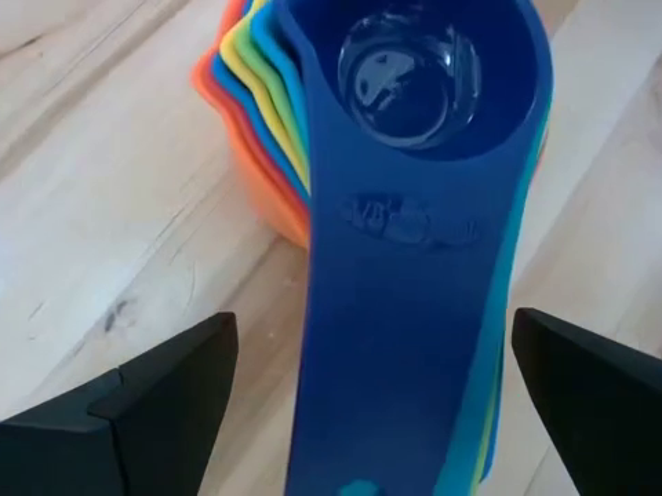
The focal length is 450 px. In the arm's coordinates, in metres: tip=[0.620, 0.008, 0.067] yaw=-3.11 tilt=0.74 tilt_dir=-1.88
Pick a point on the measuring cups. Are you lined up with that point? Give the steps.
Measuring cups: at (419, 83)
Going straight down, the gripper lands at: (374, 331)
Error right in the image: about 0.001 m
Error up in the image: about 0.050 m
Image right, in the arm's axes = (cos(yaw), sin(yaw)) = (cos(-3.11), sin(-3.11)) = (-1.000, -0.032)
Image up, in the arm's axes = (-sin(yaw), cos(yaw)) = (0.032, -1.000)
Move = error right * image right + error up * image up = 0.001 * (-1.000, -0.032) + 0.050 * (0.032, -1.000) = (0.001, -0.050) m
Target = tip + move = (0.620, 0.008) + (0.001, -0.050) = (0.621, -0.042) m
Distance to move = sqrt(0.001^2 + (-0.050)^2) = 0.050 m
Lined up (within 0.02 m)? 0.050 >= 0.02, so no
